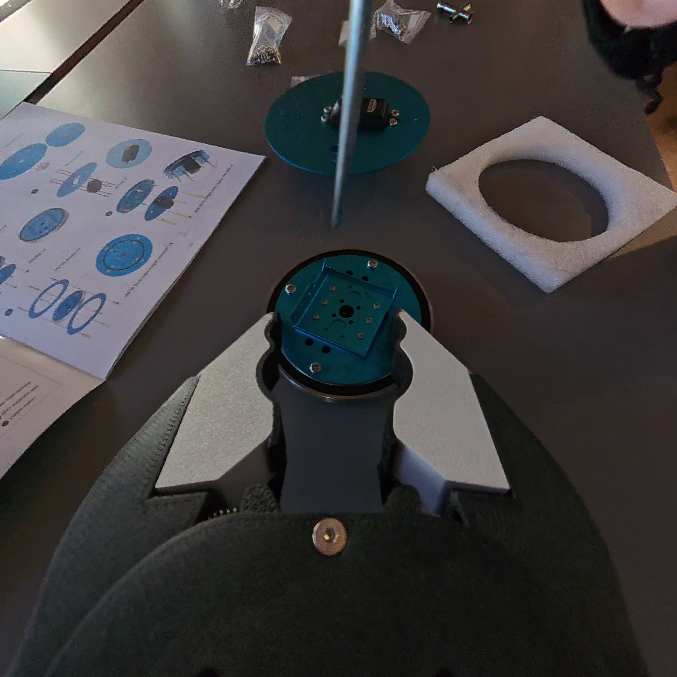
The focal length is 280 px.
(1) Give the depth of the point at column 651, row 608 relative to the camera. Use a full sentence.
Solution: Looking through the camera, the point at column 651, row 608 is about 11.5 centimetres away.
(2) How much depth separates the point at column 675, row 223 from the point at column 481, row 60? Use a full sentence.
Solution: The point at column 481, row 60 sits deeper in the scene than the point at column 675, row 223, by 9.6 centimetres.
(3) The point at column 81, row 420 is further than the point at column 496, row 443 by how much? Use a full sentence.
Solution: Along the depth axis, the point at column 81, row 420 lies beyond the point at column 496, row 443 by 8.9 centimetres.
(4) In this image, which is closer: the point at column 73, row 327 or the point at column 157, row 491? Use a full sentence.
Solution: Looking at the point at column 73, row 327 and the point at column 157, row 491, what sits nearer the lens is the point at column 157, row 491.
